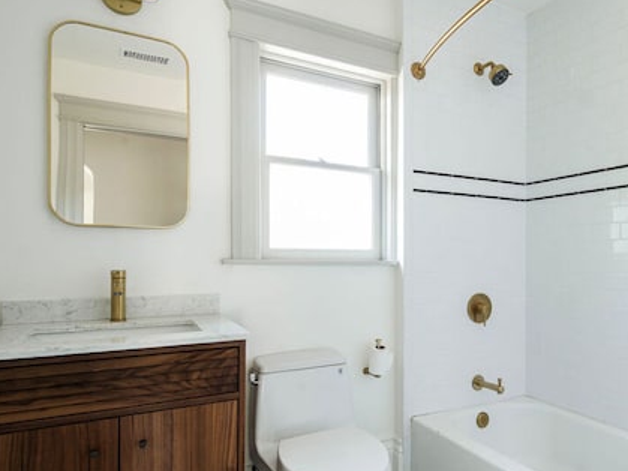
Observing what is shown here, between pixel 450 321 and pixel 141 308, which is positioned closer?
pixel 141 308

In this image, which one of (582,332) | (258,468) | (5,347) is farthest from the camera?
(582,332)

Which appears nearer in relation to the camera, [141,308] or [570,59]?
[141,308]

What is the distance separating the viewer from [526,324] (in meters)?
2.44

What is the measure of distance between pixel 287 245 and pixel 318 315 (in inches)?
14.6

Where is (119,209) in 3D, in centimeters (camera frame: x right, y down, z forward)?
(-73, -10, 179)

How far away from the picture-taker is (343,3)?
7.16 feet

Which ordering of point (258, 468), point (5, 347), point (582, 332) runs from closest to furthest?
point (5, 347)
point (258, 468)
point (582, 332)

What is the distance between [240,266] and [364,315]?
67cm

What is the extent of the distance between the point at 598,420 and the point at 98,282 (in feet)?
7.89

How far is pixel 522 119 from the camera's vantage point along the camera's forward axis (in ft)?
8.19

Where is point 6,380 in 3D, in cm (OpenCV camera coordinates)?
(-79, 38, 124)

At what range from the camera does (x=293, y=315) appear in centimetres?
201

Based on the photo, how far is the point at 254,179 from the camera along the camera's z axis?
1969mm

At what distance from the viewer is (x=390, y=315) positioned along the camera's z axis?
2.20 m

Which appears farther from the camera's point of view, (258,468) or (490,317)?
(490,317)

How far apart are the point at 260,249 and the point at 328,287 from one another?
37 cm

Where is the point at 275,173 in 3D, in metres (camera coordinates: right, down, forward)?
(-0.17, -0.29, 2.11)

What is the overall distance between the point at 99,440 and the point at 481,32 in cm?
259

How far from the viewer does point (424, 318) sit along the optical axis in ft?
7.18

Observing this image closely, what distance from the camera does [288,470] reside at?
4.63ft

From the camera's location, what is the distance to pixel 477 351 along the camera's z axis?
7.54 ft

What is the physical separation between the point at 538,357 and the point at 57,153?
2.55 meters
